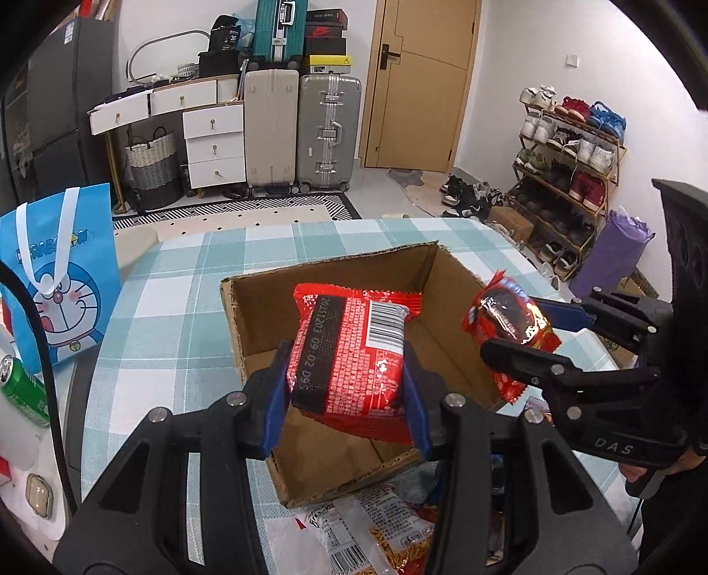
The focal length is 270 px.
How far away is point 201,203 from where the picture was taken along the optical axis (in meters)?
1.87

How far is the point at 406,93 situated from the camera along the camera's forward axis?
2.18 m

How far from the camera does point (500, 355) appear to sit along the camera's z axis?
12.3 cm

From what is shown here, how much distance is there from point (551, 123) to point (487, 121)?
1.03 meters

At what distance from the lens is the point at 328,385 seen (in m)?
0.10

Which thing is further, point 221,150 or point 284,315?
point 221,150

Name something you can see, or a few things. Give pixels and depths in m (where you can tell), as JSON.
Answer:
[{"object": "open cardboard box", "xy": [336, 278]}, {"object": "blue Doraemon bag", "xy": [58, 274]}, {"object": "green can", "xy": [22, 389]}, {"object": "noodle-snack pack", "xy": [367, 534]}, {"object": "barcode", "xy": [386, 327], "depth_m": 0.119}]

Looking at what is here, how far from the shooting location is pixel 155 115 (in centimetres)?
133.1

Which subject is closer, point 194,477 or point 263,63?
point 194,477

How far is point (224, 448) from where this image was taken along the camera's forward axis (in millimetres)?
54

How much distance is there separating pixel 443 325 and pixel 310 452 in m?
0.22

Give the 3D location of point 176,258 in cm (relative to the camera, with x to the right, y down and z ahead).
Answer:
(-33.6, -3.9, 46.2)

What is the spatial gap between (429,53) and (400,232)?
8.646 feet

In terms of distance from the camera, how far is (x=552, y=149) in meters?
1.52

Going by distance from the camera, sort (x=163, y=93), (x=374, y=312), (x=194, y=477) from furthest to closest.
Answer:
(x=163, y=93) → (x=194, y=477) → (x=374, y=312)

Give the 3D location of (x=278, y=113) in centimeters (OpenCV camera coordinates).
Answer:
(-47.5, -116.2, 162.0)

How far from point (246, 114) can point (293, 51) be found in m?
0.59

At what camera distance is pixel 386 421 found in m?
0.10
